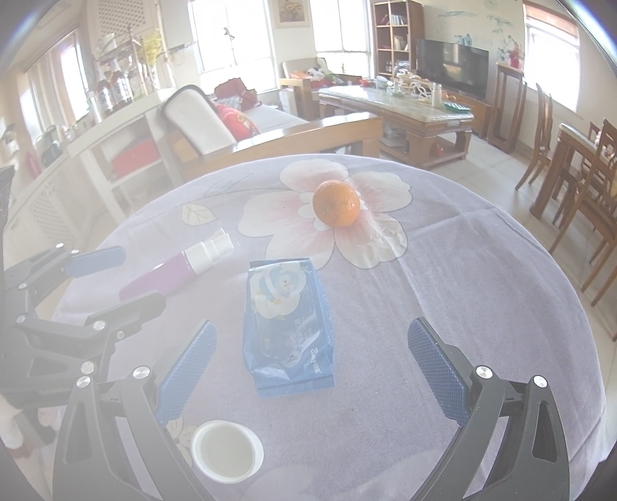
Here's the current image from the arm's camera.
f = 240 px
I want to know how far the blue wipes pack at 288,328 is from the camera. 126 millimeters.
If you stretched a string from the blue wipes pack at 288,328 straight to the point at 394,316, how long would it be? It's about 68 millimeters.
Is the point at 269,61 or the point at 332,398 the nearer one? The point at 332,398, by the look of it.
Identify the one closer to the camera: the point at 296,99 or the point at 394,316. The point at 394,316 is nearer.
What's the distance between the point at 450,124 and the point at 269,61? About 2609 millimeters.
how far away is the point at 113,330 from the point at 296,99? Approximately 3135 millimeters.
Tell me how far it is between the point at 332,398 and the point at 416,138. Somewhere around 1772 millimeters.
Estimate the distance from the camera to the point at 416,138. Approximately 1428 millimeters.
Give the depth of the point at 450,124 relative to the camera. Approximately 1370 millimeters.
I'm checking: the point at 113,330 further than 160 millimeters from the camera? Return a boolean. False
